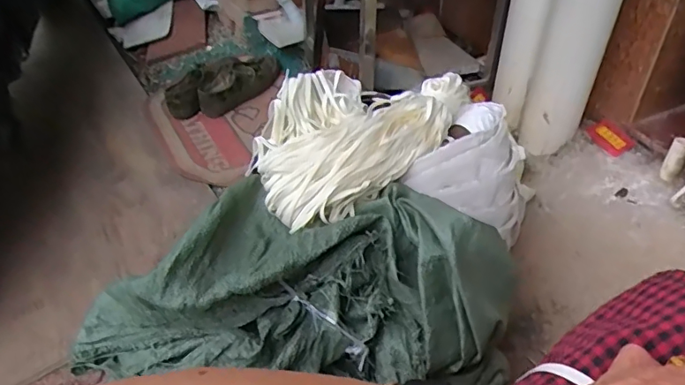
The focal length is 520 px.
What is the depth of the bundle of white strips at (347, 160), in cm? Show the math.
Edge pixels: (278, 219), (457, 74)
True span ≈ 34.9 cm
Apparent span = √((457 - 278)² + (219 - 74)²) = 230 px
Depth = focal length · true span / apparent span = 520 · 34.9 / 230 = 78.9 cm
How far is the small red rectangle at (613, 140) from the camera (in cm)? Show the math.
Edge pixels: (593, 124), (626, 150)
True span ≈ 8.6 cm
Apparent span = √((626 - 593)² + (150 - 124)²) = 42 px
Depth = focal length · true span / apparent span = 520 · 8.6 / 42 = 106.5 cm
